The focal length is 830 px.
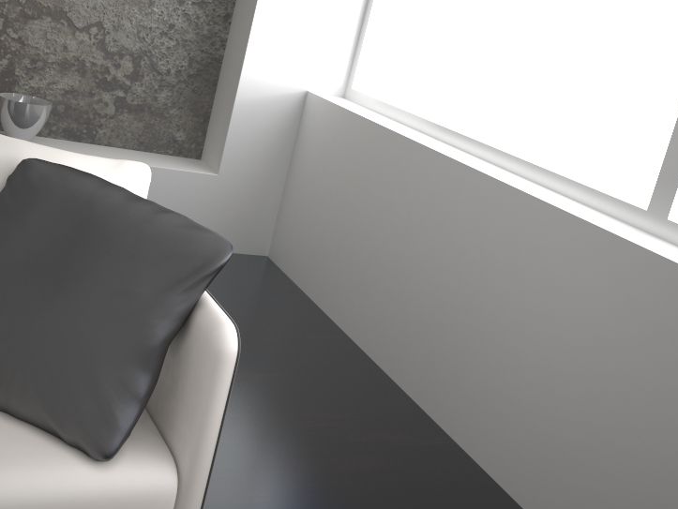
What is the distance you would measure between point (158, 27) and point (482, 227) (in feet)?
6.54

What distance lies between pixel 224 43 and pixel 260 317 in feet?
4.75

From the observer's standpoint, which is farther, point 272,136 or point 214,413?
point 272,136

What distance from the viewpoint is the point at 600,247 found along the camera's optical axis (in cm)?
230

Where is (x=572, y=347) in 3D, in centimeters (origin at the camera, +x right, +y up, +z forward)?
(67, -26, 237)

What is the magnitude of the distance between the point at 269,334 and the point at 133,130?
1.36 metres

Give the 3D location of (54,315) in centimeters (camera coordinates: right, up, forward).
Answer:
(-54, -11, 161)

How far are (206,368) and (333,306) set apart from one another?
81.4 inches

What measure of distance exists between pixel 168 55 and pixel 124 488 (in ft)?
9.17

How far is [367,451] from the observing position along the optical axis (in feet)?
8.55

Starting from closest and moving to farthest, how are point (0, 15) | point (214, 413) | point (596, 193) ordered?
point (214, 413) < point (596, 193) < point (0, 15)

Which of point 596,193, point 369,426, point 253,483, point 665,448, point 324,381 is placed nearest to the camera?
point 665,448

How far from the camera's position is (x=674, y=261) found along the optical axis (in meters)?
2.10

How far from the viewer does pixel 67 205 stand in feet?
5.58

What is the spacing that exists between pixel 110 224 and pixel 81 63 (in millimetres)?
2370

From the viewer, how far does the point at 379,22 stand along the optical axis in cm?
398

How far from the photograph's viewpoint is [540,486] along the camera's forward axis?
8.05ft

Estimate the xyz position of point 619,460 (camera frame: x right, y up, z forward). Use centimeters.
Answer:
(74, -54, 221)

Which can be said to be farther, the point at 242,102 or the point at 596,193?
the point at 242,102

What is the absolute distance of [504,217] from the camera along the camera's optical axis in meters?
2.67

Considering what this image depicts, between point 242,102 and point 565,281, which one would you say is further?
point 242,102

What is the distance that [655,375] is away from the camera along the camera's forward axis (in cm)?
212

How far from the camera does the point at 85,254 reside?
1652 mm
